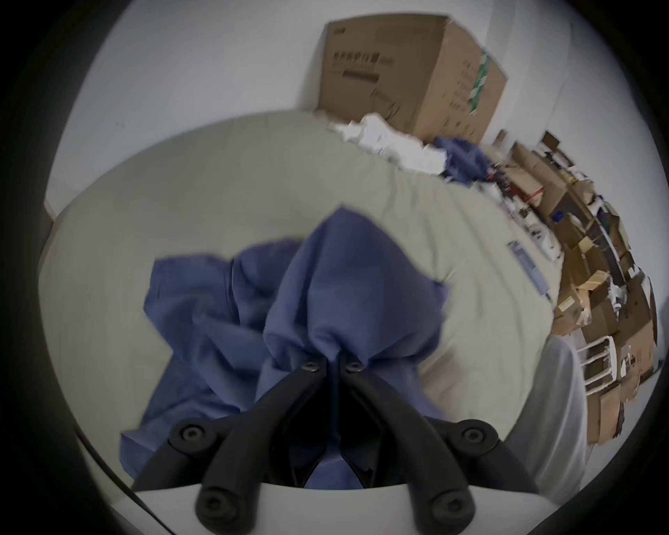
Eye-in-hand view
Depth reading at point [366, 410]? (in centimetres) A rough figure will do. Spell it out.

six centimetres

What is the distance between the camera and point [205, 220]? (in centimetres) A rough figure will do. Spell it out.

twenty-six centimetres

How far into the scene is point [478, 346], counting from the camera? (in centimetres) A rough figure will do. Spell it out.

twenty centimetres

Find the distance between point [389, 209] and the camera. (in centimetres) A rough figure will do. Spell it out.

thirty-two centimetres

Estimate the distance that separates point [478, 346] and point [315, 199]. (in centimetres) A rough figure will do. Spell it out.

thirty-two centimetres

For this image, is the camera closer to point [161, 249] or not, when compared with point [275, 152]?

yes

